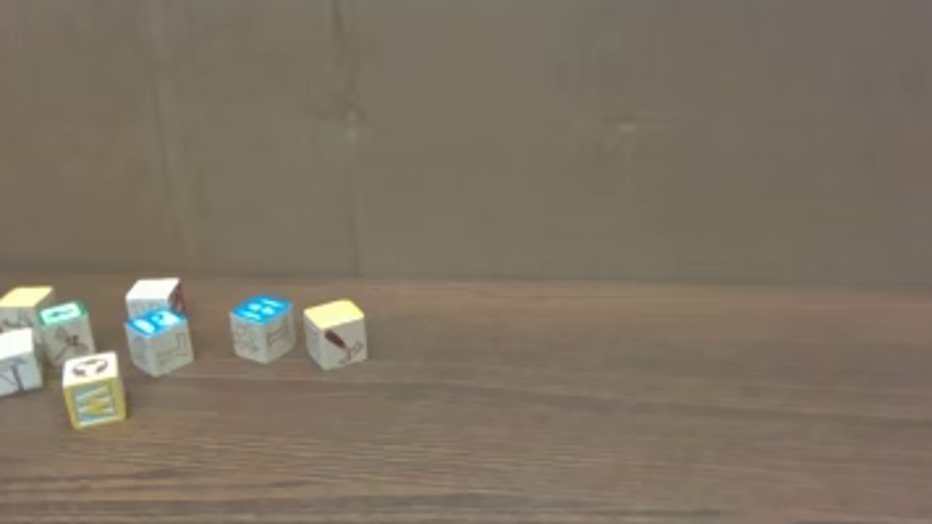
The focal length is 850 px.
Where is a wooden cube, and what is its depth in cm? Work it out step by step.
Pixel: (260, 320)
Edge pixels: (263, 297), (263, 362)
Span in pixels = 362 - 297 = 65 px
Physical span ≈ 4.2 cm
Depth = focal length · physical span / span in pixels = 850 · 4.2 / 65 = 54.9 cm
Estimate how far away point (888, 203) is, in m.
0.551
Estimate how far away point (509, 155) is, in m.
0.598
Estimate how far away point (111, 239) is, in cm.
70.7
